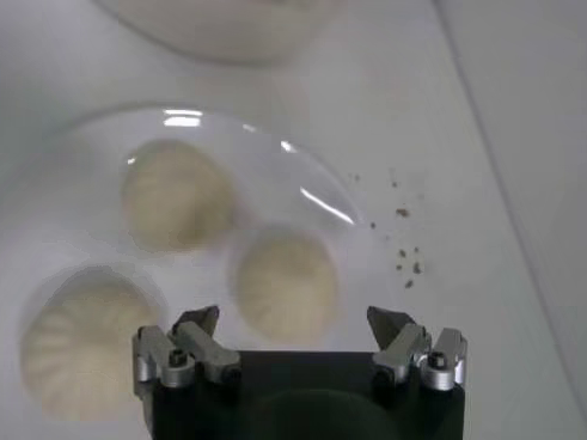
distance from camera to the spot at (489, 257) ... 39.1 cm
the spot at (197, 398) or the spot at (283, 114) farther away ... the spot at (283, 114)
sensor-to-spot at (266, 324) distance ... 29.9 cm
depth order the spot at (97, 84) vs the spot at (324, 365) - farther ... the spot at (97, 84)
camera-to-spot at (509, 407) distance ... 36.1 cm
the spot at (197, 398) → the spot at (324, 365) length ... 5.1 cm
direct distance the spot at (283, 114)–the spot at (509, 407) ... 33.4 cm
